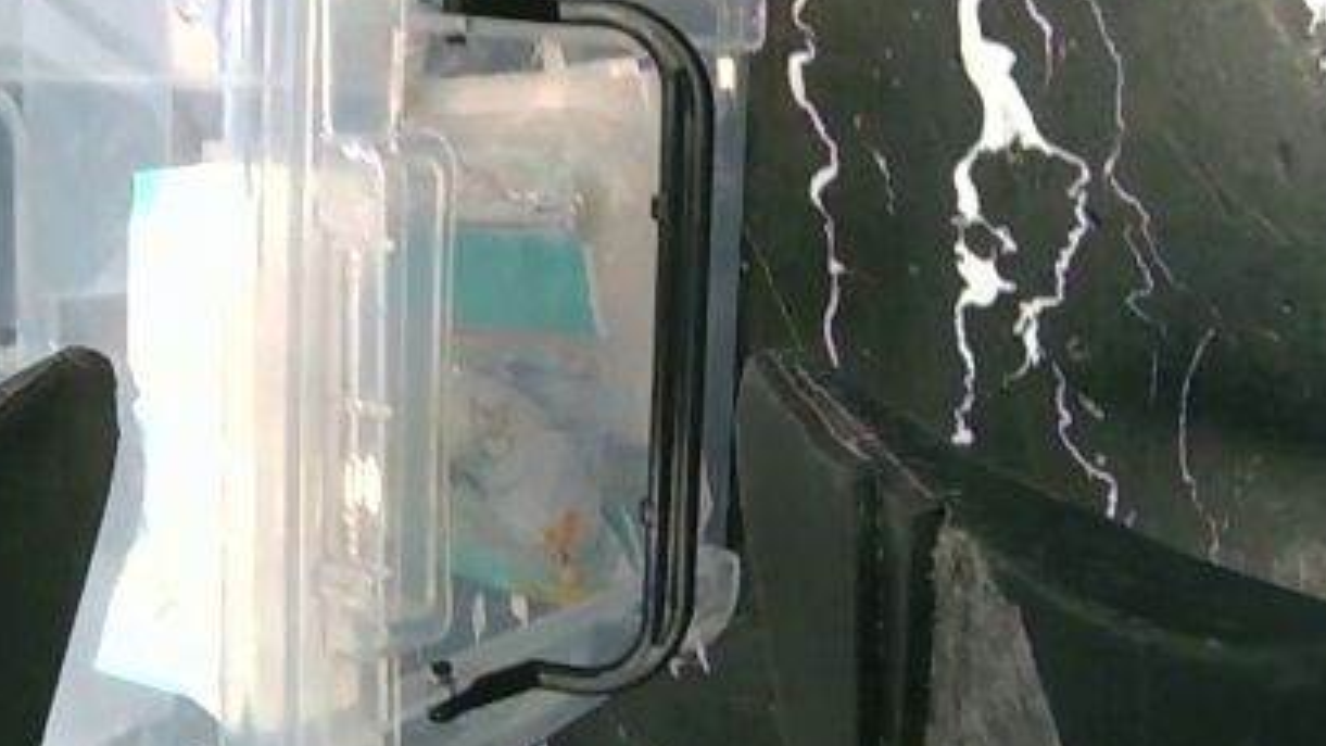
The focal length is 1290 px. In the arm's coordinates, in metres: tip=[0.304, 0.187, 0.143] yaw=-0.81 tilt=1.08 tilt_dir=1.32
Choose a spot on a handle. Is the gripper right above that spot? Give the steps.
Handle: at (682, 206)
Where the gripper would land: (709, 328)
Gap right in the image ≈ -0.003 m
Gap up in the image ≈ 0.018 m
Image right, in the arm's axes = (cos(yaw), sin(yaw)) = (cos(-0.81), sin(-0.81)) = (0.689, -0.724)
Image up, in the arm's axes = (-sin(yaw), cos(yaw)) = (0.724, 0.689)
Move = gap right · image right + gap up · image up = -0.003 · (0.689, -0.724) + 0.018 · (0.724, 0.689) = (0.011, 0.015) m
Target = tip + move = (0.304, 0.187) + (0.011, 0.015) = (0.315, 0.202) m
Distance to move = √(0.011² + 0.015²) = 0.019 m
Lined up (within 0.02 m)? 0.019 < 0.02, so yes
